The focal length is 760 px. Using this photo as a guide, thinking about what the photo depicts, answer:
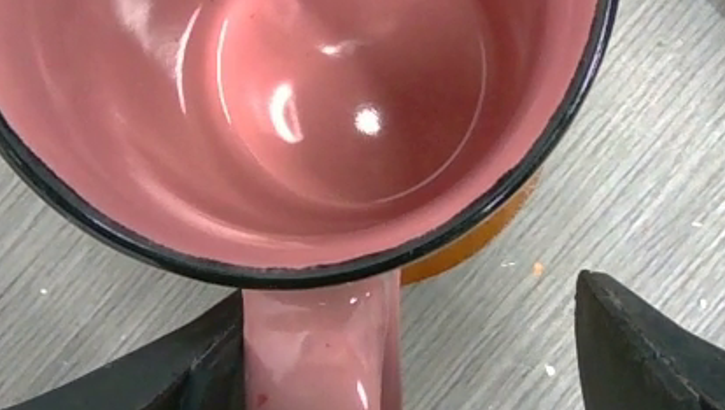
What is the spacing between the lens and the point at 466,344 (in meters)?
0.218

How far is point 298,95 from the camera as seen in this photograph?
0.472 feet

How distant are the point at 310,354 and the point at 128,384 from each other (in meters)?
0.022

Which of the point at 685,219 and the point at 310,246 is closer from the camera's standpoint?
the point at 310,246

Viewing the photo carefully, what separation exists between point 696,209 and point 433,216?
0.491 ft

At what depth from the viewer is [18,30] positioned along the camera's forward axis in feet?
0.338

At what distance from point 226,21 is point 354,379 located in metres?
0.073

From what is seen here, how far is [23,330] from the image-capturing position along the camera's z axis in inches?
8.92

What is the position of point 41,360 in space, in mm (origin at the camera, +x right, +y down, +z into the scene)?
(-90, 44, 226)

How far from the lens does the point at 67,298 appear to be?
0.740 feet

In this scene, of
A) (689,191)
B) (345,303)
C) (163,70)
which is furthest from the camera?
(689,191)

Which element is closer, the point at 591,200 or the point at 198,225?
the point at 198,225

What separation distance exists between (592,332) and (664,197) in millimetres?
100

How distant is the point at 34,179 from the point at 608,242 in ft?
0.541

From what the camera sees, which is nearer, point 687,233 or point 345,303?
point 345,303

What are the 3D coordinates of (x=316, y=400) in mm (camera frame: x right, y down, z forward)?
(-6, 25, 99)

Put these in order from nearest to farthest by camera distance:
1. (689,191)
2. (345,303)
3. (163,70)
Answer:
(345,303)
(163,70)
(689,191)

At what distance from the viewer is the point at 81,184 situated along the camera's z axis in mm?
97

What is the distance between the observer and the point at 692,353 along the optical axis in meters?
0.097

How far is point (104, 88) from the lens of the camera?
0.116 m

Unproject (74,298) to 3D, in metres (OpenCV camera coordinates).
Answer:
(-0.081, 0.027, 0.226)

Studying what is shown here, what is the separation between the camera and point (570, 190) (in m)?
0.216

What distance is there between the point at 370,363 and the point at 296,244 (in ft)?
0.062
